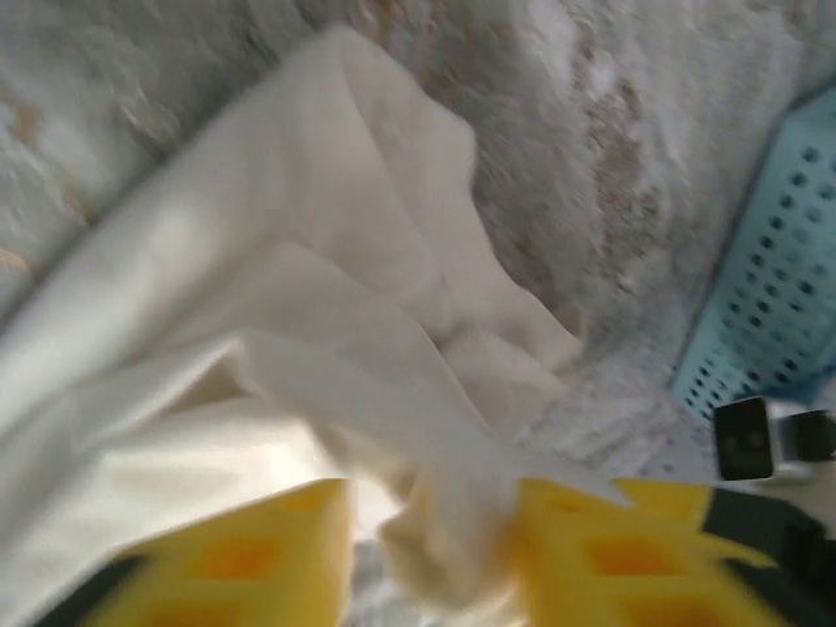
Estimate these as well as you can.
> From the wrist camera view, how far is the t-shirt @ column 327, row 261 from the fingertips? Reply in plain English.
From the end effector fingertips to the t-shirt @ column 327, row 261 it is 7.1 cm.
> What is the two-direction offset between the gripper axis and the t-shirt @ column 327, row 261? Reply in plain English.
In the gripper frame, pointing the fingers straight at the t-shirt @ column 327, row 261 calls for a shift of 2.8 cm to the left and 2.6 cm up.
